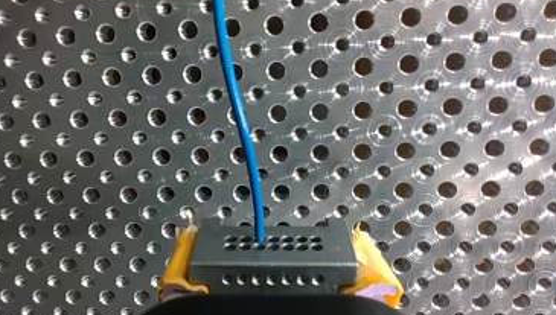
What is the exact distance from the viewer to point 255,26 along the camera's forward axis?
214 millimetres

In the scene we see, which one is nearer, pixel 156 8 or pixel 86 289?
pixel 156 8

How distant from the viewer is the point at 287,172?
0.229m

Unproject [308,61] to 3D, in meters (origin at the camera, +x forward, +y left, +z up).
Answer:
(0.216, -0.014, 0.044)

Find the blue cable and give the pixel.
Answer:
(242, 113)

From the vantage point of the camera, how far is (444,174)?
0.223 metres

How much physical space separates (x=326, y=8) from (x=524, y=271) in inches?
6.39

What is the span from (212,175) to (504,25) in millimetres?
150

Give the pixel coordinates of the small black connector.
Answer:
(273,254)

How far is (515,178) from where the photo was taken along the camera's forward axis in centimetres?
22.1

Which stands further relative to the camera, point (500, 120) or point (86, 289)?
point (86, 289)

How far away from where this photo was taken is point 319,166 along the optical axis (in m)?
0.227

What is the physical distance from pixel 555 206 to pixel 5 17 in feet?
0.920

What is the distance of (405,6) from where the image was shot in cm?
20.7

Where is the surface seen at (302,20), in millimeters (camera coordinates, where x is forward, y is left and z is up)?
(212, -11, 62)

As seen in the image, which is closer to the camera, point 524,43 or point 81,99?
point 524,43

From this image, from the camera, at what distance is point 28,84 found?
0.750 feet

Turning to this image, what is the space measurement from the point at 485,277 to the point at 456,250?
2.1 cm

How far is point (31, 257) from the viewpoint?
0.822ft
